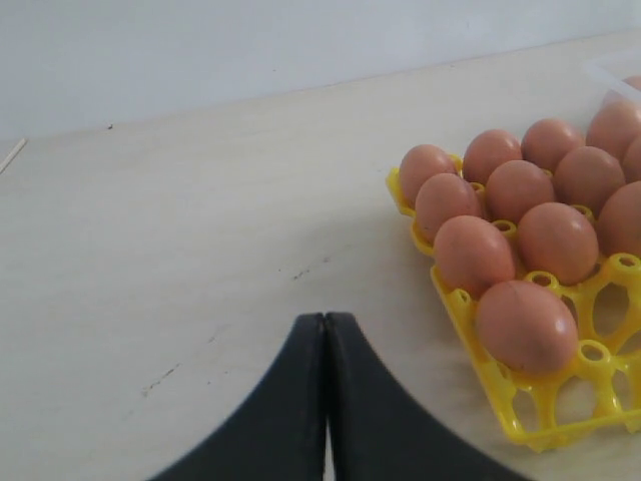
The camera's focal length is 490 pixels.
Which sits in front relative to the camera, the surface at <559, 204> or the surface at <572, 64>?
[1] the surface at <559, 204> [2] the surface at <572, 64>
1
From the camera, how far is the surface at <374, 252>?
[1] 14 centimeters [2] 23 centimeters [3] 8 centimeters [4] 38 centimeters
4
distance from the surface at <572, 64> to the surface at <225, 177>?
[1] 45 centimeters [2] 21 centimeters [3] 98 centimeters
1
